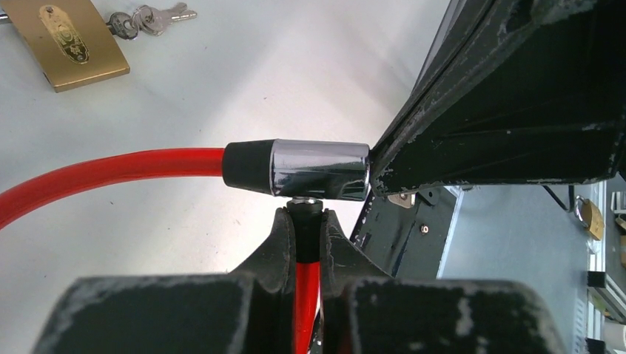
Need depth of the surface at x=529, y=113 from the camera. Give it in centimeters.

Approximately 10.0cm.

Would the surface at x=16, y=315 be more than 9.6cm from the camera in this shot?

Yes.

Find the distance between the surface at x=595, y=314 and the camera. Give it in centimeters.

Approximately 56.7cm.

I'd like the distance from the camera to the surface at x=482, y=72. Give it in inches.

Approximately 3.5in.

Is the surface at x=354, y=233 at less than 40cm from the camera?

Yes.

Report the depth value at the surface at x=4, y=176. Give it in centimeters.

Approximately 18.0cm.

